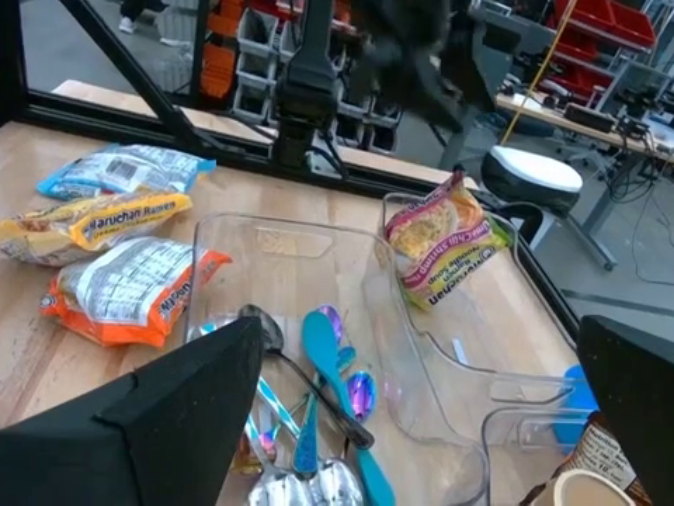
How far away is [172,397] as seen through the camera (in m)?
0.071

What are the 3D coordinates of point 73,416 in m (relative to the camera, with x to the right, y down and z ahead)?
(-0.035, 0.022, 0.064)

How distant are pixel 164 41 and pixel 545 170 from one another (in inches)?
92.17

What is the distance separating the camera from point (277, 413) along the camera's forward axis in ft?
1.156

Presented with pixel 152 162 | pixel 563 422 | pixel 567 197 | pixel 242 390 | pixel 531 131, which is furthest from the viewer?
pixel 531 131

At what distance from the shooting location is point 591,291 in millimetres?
2417

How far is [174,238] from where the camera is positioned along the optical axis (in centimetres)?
52.2

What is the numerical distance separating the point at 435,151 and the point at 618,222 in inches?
62.70

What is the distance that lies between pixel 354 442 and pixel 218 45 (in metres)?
2.651

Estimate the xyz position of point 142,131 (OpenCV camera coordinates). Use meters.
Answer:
(-0.272, -0.171, 0.669)

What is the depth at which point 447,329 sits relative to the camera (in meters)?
0.508

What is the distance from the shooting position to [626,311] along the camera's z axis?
2.297 meters

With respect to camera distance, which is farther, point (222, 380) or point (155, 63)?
point (155, 63)

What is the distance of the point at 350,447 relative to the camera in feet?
1.143

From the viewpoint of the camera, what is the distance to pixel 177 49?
2.966 m

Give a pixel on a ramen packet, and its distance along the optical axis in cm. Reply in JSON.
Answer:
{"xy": [443, 241], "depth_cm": 47.9}

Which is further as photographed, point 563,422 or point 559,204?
point 559,204

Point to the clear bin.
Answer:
(448, 363)

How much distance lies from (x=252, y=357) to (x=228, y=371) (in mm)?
13
